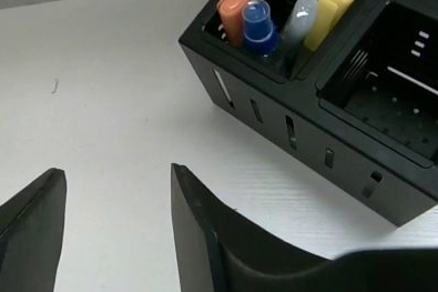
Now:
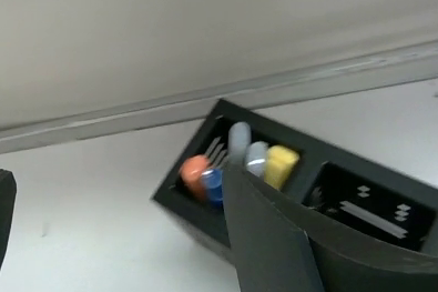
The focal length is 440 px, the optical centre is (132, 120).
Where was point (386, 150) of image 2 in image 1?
out of view
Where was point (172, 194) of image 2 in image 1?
[203, 36]
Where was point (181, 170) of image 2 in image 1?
[219, 4]
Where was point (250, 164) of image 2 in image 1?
[297, 2]
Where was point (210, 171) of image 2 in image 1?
[254, 3]
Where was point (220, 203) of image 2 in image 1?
[258, 44]
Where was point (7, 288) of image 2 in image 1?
[13, 142]
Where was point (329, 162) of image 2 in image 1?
[393, 1]
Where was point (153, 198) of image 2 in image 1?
[180, 40]
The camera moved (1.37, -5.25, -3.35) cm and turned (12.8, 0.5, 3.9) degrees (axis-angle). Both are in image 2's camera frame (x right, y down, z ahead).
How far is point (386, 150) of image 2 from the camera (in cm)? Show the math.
Match in image 1: out of view, so can't triangulate
Depth by eye ≈ 42.5 cm
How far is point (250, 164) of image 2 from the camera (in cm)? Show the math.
Match in image 1: (297, 2)
Lens distortion: small
With the camera's turn undone = (297, 2) rotated by (-12.8, -0.5, -3.9) degrees = (282, 93)
Parallax in y = 93 - 164 = -71 px
Pixels from centre = 93 - 120 = -27 px
Depth = (focal length × move down - pixels from centre × move ahead) / parallax = (440 × (-5.25) - (-27) × (-3.35)) / (-71) = (-2310 - 90.45) / (-71) = -2400.45 / (-71) = 33.8 cm
